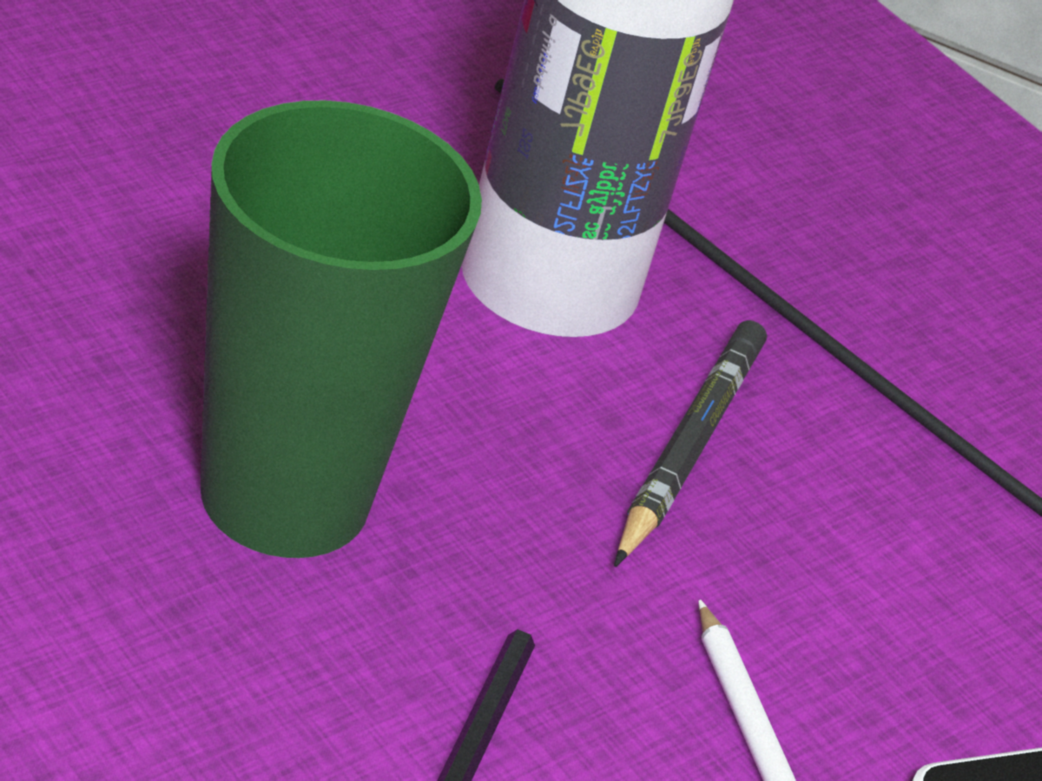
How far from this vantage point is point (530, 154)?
0.710m

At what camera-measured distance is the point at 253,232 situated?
1.877ft

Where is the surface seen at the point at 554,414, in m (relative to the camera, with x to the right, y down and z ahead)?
(0.010, 0.007, 0.719)

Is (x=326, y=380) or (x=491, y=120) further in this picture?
(x=491, y=120)

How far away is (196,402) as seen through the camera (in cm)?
69.0

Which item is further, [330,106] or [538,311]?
[538,311]

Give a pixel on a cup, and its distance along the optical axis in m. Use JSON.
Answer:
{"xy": [318, 320], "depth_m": 0.583}

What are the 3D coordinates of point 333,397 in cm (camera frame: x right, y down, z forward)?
(-4.8, 0.2, 60.4)

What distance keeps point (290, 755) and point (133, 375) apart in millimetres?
146

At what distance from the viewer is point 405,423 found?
70.2cm

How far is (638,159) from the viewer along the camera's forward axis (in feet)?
2.309

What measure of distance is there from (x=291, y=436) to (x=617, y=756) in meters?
0.121

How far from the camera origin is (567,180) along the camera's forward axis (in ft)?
2.322

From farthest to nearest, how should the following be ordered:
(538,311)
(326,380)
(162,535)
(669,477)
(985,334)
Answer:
(985,334)
(538,311)
(669,477)
(162,535)
(326,380)

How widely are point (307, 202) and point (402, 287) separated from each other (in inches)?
2.60

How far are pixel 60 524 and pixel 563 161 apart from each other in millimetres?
185

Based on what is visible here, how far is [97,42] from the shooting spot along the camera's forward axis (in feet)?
2.668

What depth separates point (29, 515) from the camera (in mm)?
643
